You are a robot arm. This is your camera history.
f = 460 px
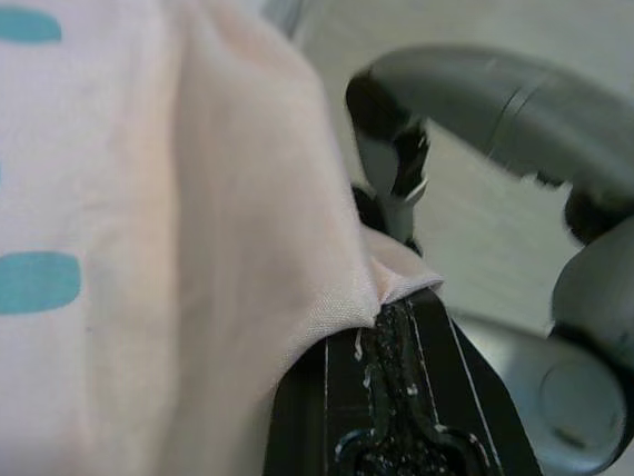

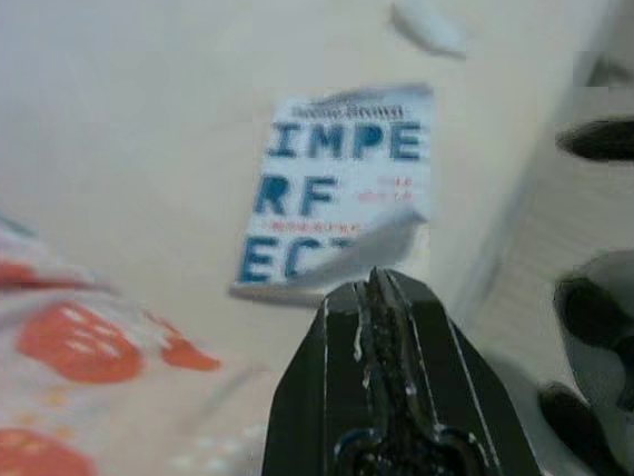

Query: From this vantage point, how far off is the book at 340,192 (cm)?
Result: 35.1 centimetres
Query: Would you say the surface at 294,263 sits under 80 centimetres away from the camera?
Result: yes
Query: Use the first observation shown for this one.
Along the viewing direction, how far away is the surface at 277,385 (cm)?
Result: 6.5 centimetres
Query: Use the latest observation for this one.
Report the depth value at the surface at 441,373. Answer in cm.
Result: 6.8 centimetres
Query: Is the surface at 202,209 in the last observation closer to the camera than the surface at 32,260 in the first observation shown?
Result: no
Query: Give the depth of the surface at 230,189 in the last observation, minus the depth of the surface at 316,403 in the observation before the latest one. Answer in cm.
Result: 30.4 centimetres
